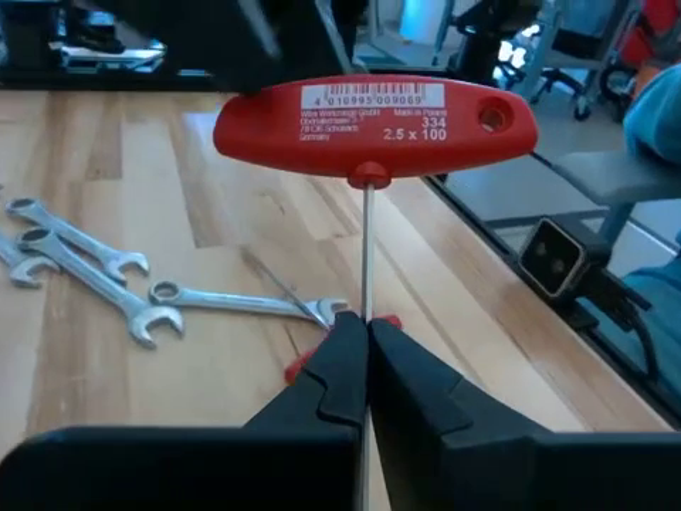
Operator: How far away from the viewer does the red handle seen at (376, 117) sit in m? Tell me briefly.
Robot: Maybe 0.107 metres.
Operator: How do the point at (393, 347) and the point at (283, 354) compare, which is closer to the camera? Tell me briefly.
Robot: The nearer one is the point at (393, 347).
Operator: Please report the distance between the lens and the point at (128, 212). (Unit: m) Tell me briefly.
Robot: It's about 0.343 metres away.
